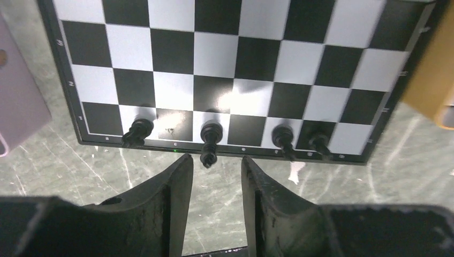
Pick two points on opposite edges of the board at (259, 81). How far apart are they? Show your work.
True size: about 27.5 cm
Opposite edges: (62, 81), (405, 81)
Apparent size = 405 - 62 = 343 px
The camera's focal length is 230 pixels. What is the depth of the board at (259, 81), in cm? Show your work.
Depth = focal length * true size / apparent size = 230 * 27.5 / 343 = 18.4 cm
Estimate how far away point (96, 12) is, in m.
0.16
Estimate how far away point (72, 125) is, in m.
0.23
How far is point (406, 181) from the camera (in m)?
0.26
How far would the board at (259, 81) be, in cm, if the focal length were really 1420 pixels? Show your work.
Depth = focal length * true size / apparent size = 1420 * 27.5 / 343 = 113.8 cm
